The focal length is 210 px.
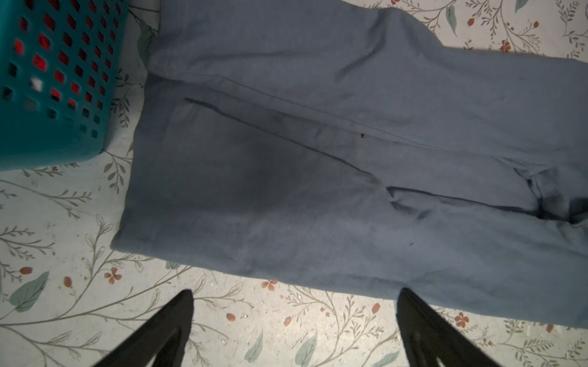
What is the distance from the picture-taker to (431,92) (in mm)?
207

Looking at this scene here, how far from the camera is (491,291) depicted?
20.1 centimetres

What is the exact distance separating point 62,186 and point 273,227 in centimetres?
17.6

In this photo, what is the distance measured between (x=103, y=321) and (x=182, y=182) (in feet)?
0.399

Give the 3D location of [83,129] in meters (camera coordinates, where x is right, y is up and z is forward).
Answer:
(-0.147, 0.035, 0.144)

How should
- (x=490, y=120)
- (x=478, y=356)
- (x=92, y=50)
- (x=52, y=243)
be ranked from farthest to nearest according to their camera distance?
1. (x=490, y=120)
2. (x=52, y=243)
3. (x=92, y=50)
4. (x=478, y=356)

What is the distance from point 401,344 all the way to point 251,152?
219mm

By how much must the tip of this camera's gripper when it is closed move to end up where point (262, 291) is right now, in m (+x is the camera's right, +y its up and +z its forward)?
(-0.027, -0.039, 0.088)

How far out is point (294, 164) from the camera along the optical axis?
189 millimetres

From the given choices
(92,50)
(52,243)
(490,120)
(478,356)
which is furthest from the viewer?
(490,120)

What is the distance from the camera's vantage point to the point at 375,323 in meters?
0.193

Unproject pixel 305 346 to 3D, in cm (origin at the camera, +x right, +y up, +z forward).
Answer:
(1.0, -13.6, 18.4)

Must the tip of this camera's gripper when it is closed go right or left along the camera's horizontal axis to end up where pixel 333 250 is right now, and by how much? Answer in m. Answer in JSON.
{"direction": "right", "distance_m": 0.036}

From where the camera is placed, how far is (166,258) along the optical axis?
0.165 metres

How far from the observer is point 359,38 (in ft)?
0.656

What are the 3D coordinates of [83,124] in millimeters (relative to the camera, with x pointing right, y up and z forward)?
(-147, 39, 143)

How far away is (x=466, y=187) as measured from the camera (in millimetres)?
208

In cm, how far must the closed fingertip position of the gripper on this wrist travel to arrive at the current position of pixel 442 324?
5.7

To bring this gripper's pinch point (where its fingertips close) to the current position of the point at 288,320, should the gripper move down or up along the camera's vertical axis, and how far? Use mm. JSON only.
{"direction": "down", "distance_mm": 63}

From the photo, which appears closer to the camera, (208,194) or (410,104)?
(208,194)

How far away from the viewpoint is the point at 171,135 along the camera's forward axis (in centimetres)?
17.8

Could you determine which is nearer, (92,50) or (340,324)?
(92,50)

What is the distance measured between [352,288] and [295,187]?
9.9 cm

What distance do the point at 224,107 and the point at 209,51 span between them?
4.9 centimetres

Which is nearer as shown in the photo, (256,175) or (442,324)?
(442,324)

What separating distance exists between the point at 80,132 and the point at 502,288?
37.8cm

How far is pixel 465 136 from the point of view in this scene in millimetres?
208
